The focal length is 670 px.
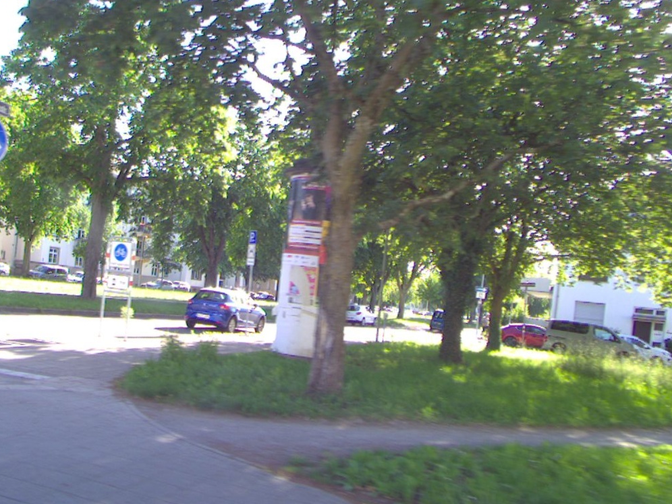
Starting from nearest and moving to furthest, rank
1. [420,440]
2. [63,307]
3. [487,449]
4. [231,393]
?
[487,449], [420,440], [231,393], [63,307]

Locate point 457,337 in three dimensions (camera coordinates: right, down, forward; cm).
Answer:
(316, 222, 1824)

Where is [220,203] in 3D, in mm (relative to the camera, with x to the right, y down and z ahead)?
(-6168, -2490, 35204)

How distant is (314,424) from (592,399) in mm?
7133

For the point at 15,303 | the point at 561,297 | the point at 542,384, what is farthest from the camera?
the point at 561,297

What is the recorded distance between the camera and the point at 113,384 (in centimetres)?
806

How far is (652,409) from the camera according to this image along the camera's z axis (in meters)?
12.2

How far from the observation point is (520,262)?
1095 inches

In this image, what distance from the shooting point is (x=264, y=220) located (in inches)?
1488

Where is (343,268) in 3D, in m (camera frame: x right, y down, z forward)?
(0.07, 0.21, 8.62)

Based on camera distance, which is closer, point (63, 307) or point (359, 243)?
point (359, 243)

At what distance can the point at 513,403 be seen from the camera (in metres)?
9.96

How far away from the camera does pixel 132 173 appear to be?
2895 cm

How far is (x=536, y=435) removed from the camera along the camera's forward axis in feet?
28.1

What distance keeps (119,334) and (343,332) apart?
1004cm

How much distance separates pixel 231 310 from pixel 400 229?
44.1ft

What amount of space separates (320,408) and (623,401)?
23.0 feet

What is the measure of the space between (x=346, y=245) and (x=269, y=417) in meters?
2.48

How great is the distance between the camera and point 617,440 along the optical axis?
29.8 ft

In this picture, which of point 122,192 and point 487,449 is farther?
point 122,192

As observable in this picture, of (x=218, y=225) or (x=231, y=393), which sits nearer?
(x=231, y=393)

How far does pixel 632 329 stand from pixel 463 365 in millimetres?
31049

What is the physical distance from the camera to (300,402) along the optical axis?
7633 millimetres
